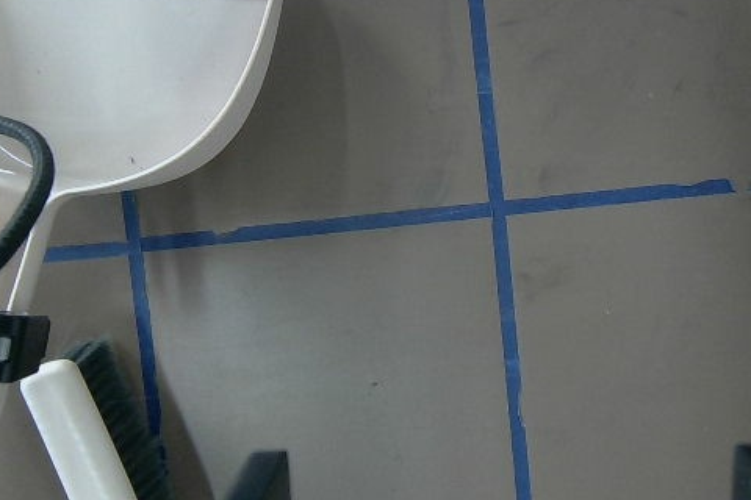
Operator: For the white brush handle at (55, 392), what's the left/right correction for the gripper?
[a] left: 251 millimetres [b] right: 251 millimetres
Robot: a
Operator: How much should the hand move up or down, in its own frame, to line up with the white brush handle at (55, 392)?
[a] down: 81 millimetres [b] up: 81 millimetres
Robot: a
